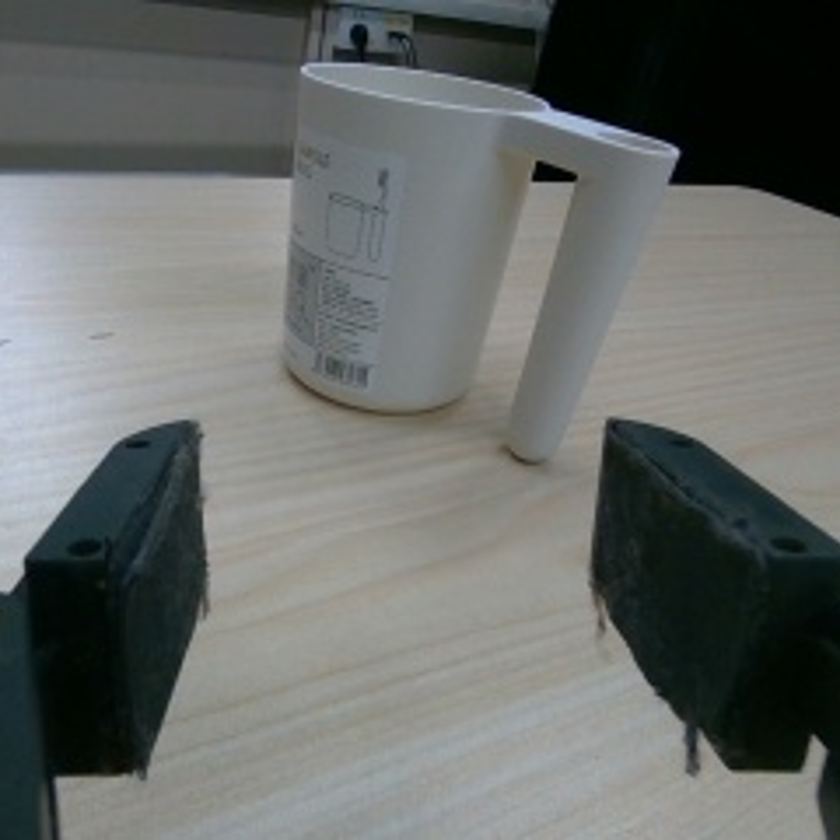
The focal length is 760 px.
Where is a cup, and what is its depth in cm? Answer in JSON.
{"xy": [397, 246], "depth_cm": 21.7}
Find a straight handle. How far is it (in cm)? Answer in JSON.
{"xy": [582, 295], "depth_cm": 20.4}
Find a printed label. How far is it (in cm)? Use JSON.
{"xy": [348, 267], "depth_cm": 22.5}
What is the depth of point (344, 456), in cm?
22.4
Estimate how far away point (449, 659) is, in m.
0.163
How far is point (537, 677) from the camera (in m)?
0.163
